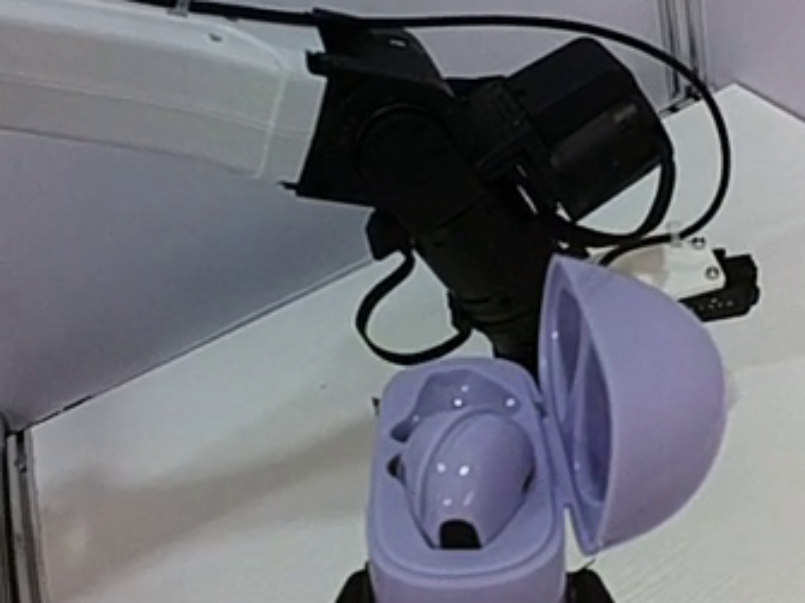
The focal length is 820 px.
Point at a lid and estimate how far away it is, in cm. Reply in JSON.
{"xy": [633, 378], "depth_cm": 8.5}
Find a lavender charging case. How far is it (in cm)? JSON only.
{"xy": [489, 452], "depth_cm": 8.1}
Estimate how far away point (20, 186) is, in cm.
56.3
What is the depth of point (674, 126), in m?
0.718
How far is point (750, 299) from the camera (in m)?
0.408
